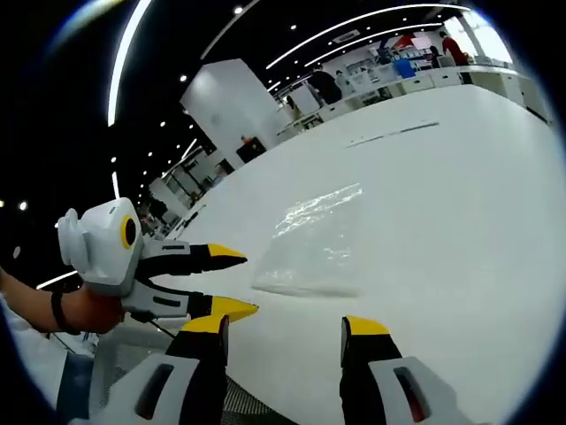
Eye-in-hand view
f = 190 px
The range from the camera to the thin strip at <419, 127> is 332 millimetres.
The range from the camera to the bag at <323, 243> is 258 millimetres.
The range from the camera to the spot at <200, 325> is 85 millimetres.
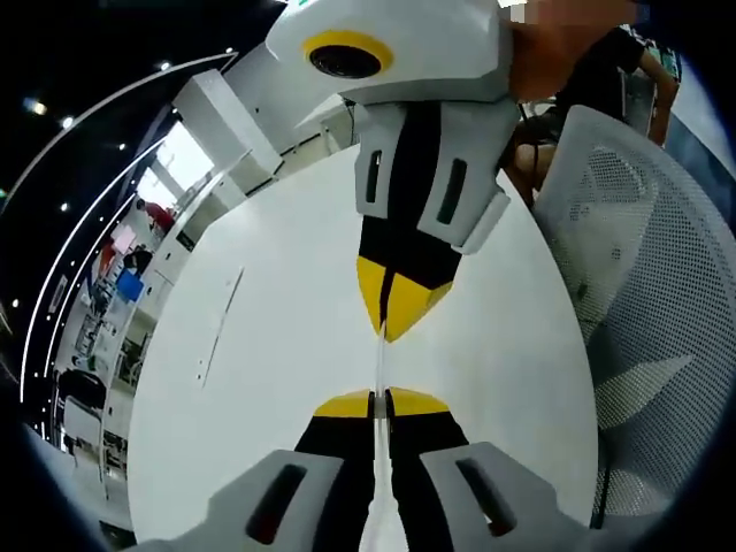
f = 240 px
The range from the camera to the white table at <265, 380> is 299 millimetres.
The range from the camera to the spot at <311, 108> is 3476 millimetres.
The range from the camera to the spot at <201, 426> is 289 millimetres.
